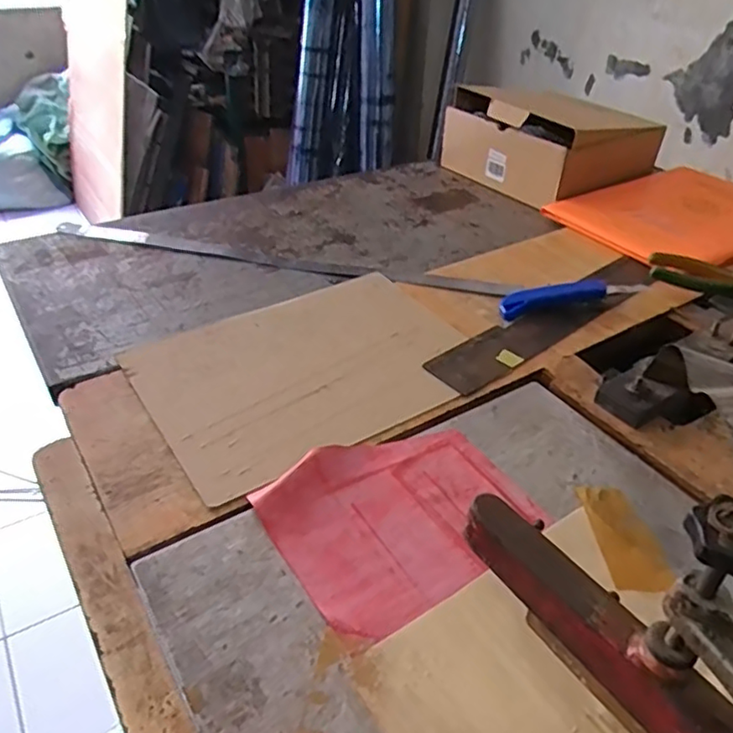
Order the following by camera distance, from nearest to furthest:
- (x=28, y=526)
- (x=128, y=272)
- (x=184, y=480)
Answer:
(x=184, y=480), (x=128, y=272), (x=28, y=526)

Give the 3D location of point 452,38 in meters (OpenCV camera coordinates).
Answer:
(0.292, -1.115, 2.124)

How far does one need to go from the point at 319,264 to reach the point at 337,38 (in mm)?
1553

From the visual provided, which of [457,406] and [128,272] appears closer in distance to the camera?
[457,406]

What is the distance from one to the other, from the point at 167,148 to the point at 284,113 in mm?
543

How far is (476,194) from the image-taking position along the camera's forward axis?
3.416 ft

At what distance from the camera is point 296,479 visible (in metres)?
0.498

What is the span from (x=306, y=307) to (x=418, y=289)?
0.140m

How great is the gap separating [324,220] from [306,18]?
1424 mm

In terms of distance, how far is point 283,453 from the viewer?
534mm

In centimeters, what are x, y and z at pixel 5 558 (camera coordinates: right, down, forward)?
(-82.4, 43.9, 142.8)

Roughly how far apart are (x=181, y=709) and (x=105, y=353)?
37.9cm

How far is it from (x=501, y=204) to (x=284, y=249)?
38.3 cm

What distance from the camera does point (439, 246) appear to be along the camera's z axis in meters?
0.878

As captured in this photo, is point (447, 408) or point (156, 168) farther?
point (156, 168)

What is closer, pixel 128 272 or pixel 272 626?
pixel 272 626

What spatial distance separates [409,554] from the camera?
17.97 inches

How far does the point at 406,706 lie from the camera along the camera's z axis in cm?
36.9

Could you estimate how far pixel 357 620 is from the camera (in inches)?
16.24

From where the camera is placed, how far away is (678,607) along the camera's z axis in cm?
27.3

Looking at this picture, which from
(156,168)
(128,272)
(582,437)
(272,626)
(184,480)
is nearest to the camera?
(272,626)

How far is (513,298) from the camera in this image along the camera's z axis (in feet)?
2.349

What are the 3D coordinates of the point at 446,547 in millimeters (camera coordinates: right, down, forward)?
(59, 134, 463)
